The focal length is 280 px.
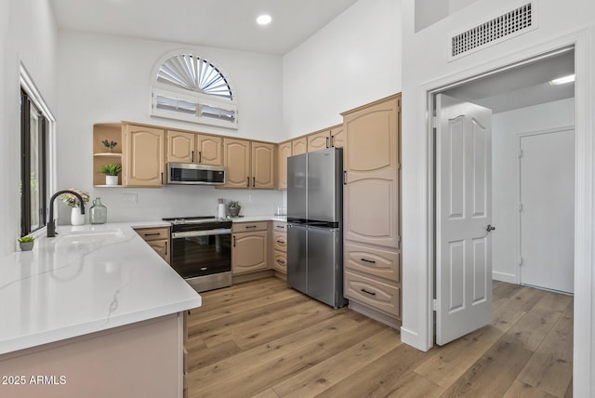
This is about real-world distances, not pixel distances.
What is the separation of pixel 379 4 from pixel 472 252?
2804mm

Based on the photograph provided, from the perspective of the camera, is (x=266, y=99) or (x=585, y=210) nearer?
(x=585, y=210)

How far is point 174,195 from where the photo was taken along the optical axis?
3885 millimetres

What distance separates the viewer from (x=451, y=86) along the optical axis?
2.01 m

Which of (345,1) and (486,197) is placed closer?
(486,197)

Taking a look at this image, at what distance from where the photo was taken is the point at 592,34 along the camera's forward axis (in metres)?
1.38

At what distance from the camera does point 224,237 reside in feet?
12.1

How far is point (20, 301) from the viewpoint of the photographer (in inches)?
30.9

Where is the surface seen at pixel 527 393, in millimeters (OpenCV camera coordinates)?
(1402, 1187, 1692)

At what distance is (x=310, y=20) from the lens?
367 centimetres

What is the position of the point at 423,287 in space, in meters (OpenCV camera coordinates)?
(0.98, 0.69, 2.15)

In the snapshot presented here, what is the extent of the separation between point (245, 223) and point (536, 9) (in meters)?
3.42

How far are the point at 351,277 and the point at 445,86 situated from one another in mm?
1910

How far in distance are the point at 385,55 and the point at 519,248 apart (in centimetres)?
313

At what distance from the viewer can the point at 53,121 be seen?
297cm

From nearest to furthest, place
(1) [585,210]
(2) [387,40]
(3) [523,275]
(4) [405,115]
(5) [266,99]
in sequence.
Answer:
(1) [585,210], (4) [405,115], (2) [387,40], (3) [523,275], (5) [266,99]

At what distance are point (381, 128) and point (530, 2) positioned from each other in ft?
3.98

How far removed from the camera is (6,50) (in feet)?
4.86

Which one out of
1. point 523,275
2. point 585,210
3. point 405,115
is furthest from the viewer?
point 523,275

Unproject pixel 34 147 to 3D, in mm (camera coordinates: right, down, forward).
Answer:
(-2382, -468, 2520)

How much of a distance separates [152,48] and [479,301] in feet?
15.6

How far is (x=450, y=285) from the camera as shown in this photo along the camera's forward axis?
224cm

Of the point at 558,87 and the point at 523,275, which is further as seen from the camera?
the point at 523,275
